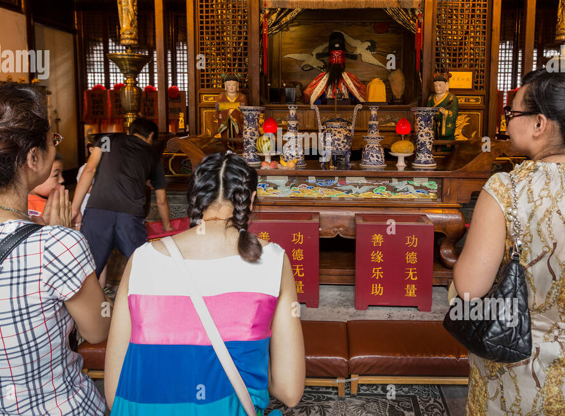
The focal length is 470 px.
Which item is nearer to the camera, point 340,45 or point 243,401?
point 243,401

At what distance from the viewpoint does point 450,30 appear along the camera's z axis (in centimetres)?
601

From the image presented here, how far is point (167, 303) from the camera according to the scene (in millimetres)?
1037

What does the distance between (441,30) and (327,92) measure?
1.84 m

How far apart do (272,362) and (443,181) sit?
111 inches

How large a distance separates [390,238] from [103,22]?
8.58 meters

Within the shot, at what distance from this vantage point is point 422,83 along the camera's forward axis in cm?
589

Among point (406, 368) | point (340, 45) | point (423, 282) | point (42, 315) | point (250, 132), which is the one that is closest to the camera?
point (42, 315)

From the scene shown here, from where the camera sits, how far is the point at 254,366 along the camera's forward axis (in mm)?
1071

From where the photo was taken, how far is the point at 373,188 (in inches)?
146

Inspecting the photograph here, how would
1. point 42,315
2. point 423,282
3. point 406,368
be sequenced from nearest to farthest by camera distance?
point 42,315 → point 406,368 → point 423,282

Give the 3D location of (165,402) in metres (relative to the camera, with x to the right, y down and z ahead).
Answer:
(-0.26, 0.42, 1.07)

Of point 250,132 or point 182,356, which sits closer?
point 182,356

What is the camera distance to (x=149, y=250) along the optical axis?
1.07m

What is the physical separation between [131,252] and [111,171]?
0.60 m

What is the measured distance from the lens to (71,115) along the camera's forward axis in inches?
375

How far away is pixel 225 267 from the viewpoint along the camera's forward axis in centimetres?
105

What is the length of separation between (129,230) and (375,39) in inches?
242

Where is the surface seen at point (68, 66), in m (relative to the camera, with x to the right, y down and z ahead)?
(-4.24, -2.82, 9.26)

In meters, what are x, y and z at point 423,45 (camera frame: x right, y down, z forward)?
(1.84, -2.11, 5.91)

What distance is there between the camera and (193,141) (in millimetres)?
4549

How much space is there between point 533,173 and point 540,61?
8.93 meters

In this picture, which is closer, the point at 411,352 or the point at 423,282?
the point at 411,352
